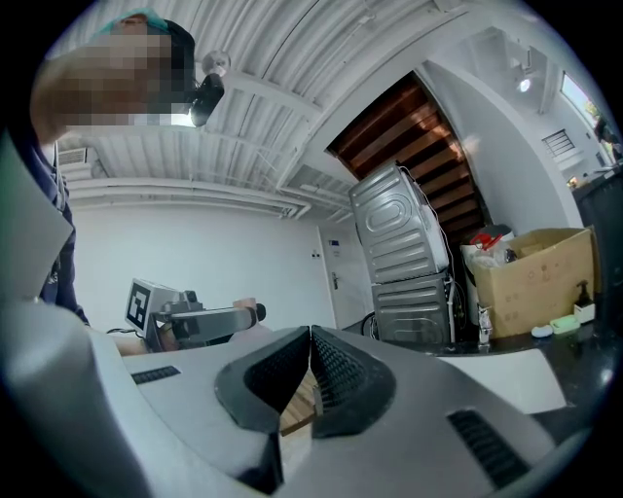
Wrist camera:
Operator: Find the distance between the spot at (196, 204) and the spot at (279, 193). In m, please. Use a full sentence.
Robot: The distance of the spot at (196, 204) from the spot at (279, 193) is about 1.25 meters.
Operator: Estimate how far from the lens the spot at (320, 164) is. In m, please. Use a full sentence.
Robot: Along the camera's viewing axis, the spot at (320, 164) is 1.65 meters out.
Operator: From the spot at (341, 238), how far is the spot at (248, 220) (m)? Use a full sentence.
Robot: Between the spot at (341, 238) and the spot at (248, 220), the distance is 1.91 meters.
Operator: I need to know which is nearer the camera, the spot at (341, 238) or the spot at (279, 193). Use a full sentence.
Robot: Comparing the spot at (341, 238) and the spot at (279, 193), the smaller distance from the camera belongs to the spot at (279, 193).
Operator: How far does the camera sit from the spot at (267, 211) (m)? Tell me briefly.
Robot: The camera depth at the spot at (267, 211) is 2.24 meters.
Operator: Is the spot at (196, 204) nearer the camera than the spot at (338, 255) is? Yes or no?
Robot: Yes
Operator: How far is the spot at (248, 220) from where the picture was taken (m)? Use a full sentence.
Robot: The camera sees the spot at (248, 220) at a depth of 2.13 meters.
